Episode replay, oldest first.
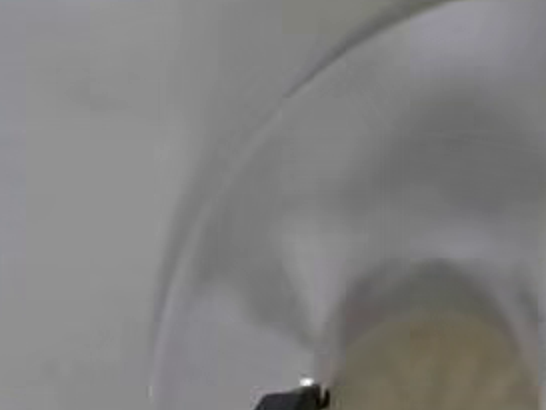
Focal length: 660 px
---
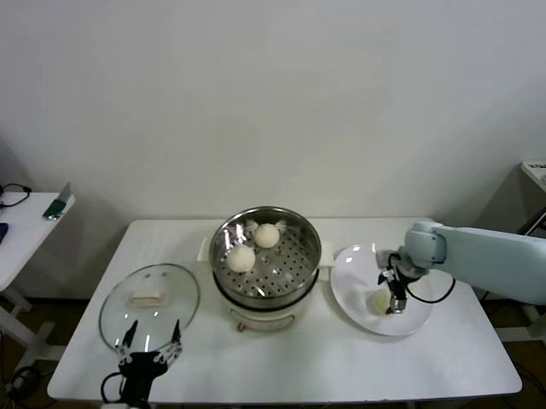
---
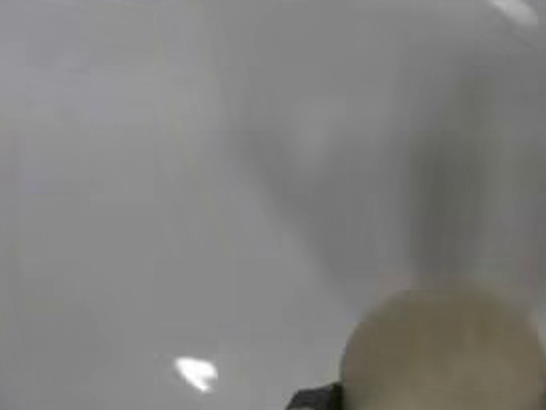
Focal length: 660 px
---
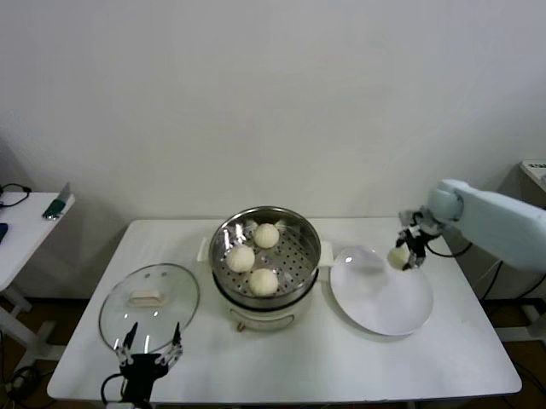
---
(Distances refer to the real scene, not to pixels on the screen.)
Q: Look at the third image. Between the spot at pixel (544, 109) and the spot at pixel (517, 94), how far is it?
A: 0.6 inches
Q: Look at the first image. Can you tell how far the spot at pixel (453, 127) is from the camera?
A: 9.2 inches
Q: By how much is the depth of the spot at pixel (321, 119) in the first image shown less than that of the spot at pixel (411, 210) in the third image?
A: 2.6 inches
